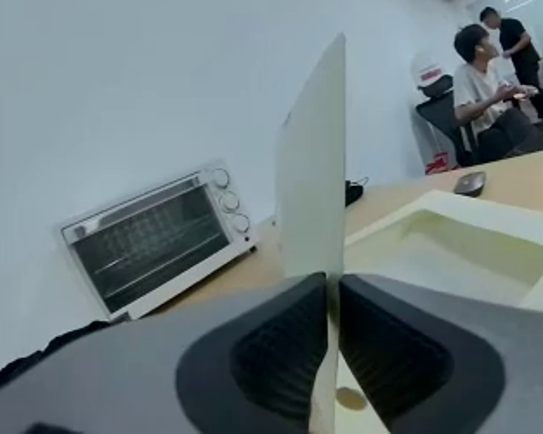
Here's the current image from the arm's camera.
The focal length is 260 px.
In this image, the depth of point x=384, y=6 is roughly 1.692 metres.
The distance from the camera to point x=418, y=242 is 0.348 metres.
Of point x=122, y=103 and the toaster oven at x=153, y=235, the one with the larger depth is point x=122, y=103.
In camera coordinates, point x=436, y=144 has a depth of 1.899 metres.
